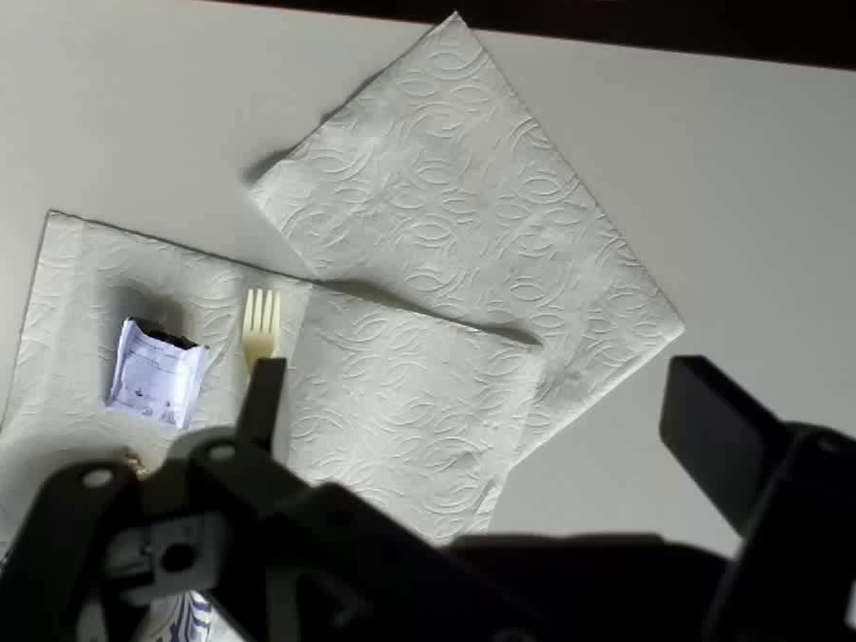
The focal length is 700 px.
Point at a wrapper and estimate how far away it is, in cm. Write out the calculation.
Position in the image: (156, 375)
Edges: (116, 359), (200, 388)
Apparent size = √((200 − 116)² + (388 − 359)²) = 89 px
Real size ≈ 5.8 cm
Distance from the camera = focal length × real size ÷ apparent size = 700 × 5.8 ÷ 89 = 45.6 cm
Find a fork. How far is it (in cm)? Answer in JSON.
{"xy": [261, 321], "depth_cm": 48.4}
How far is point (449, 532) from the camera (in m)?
0.526
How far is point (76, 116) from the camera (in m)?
0.453
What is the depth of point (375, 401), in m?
0.500
